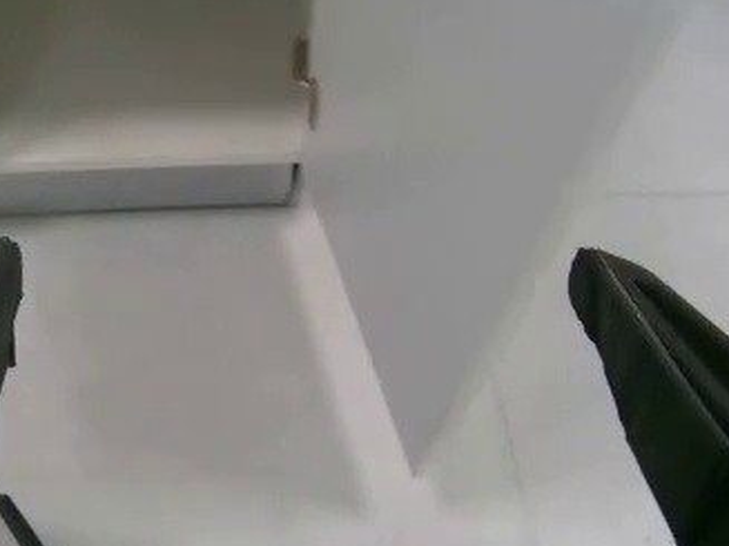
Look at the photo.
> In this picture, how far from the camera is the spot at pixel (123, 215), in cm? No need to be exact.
Roughly 92 cm.
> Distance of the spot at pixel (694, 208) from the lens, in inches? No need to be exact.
It's about 43 in away.
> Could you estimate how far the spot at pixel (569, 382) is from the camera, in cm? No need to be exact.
It's roughly 88 cm from the lens.
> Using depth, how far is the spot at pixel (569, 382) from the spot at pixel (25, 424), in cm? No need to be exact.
The distance is about 61 cm.
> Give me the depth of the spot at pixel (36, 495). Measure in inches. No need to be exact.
It's 27 in away.
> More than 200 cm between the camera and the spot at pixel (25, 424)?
No.
